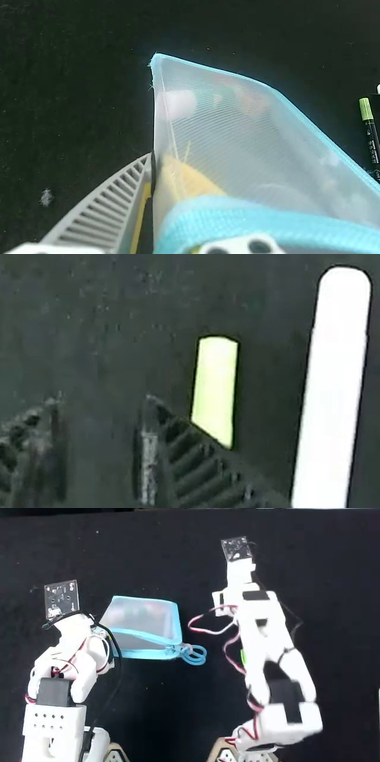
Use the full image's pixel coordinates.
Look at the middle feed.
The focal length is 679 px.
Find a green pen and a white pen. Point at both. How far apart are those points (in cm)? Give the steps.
Green pen: pixel (215, 385), depth ≈ 17.0 cm
White pen: pixel (332, 391), depth ≈ 17.1 cm
Offset in the image plane ≈ 2.9 cm
Depth offset = 17.1 - 17.0 = 0.1 cm
Straight-line distance = √(offset in the image plane² + depth offset²) = √(2.9² + 0.1²) = 2.9 cm
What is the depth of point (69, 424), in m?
0.175
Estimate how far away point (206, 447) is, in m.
0.119
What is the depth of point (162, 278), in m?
0.177
